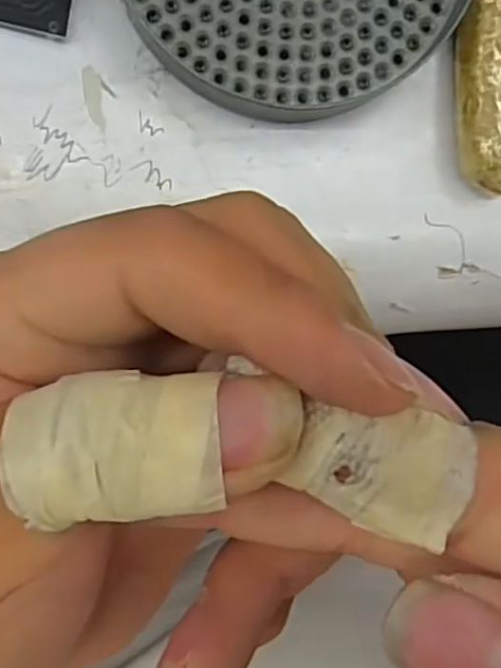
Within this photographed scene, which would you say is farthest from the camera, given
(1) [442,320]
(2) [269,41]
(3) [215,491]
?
(1) [442,320]

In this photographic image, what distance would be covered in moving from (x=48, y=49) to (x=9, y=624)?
16.9cm

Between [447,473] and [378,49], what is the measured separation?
0.158 meters

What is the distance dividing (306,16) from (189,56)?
0.039 metres

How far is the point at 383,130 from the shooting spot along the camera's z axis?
0.710 ft

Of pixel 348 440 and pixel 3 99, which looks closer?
pixel 348 440

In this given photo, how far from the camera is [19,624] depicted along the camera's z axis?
10.0 centimetres

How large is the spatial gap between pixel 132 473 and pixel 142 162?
14.3 cm

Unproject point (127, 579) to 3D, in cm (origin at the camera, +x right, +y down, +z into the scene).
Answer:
(-2.6, 5.2, 13.8)

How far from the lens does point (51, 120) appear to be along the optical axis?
20.2 cm

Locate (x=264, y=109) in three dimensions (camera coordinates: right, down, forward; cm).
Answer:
(0.4, -7.1, 20.1)

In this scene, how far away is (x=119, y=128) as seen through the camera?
0.673ft

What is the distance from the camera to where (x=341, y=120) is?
0.704 feet

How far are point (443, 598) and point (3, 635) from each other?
2.60 inches

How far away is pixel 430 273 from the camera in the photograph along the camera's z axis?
8.70 inches

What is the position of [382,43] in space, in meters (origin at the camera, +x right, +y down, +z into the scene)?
(0.041, -0.092, 0.202)

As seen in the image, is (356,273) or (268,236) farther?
(356,273)

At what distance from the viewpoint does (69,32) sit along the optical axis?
0.652 ft

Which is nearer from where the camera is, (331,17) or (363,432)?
(363,432)

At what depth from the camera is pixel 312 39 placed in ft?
0.652

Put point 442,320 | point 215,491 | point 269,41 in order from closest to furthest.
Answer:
point 215,491
point 269,41
point 442,320

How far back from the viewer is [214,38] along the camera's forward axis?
0.195m

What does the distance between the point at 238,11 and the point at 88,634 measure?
0.574 ft
